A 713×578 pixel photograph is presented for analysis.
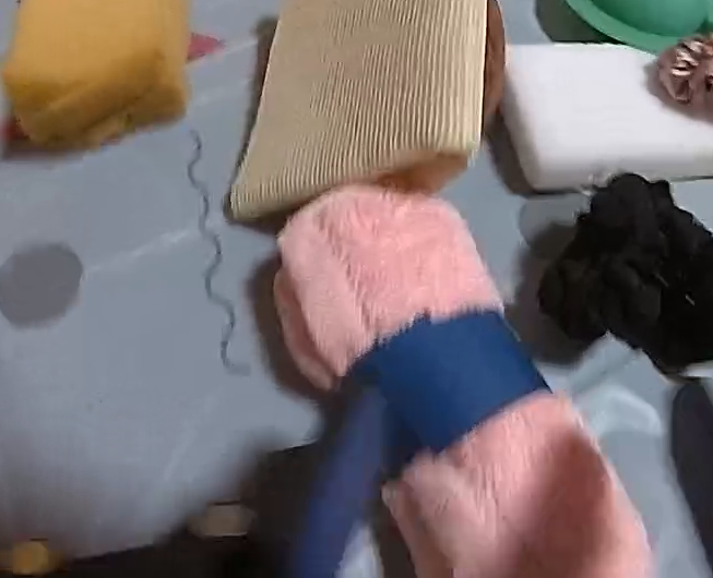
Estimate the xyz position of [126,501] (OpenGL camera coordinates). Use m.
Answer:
(-0.063, -0.056, -0.165)

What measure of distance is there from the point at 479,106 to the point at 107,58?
12.0 cm

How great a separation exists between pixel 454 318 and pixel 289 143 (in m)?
0.076

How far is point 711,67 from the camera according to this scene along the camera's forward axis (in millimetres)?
197

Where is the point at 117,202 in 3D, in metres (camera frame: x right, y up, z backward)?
(-0.080, 0.026, -0.211)

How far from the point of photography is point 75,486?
16.6 cm

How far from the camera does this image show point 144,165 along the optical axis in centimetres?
21.8

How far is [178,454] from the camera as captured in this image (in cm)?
17.2

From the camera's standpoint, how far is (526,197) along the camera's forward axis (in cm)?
21.5

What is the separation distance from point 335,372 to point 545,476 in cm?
5.6

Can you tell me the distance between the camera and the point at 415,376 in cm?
14.8

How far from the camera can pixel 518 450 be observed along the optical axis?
0.136 meters

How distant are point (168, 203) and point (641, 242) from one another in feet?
0.474

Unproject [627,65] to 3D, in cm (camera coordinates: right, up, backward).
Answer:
(9.7, 8.2, -22.1)

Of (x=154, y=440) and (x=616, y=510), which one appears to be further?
(x=154, y=440)

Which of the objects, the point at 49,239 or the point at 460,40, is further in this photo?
the point at 49,239

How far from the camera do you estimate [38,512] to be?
0.530 feet

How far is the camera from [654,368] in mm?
184

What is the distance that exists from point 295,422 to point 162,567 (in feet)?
0.324

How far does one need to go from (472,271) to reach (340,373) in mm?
41

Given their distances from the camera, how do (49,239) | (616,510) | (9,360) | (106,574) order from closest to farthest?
(106,574) → (616,510) → (9,360) → (49,239)

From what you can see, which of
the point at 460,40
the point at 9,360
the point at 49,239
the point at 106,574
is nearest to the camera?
the point at 106,574

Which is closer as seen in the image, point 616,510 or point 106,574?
point 106,574
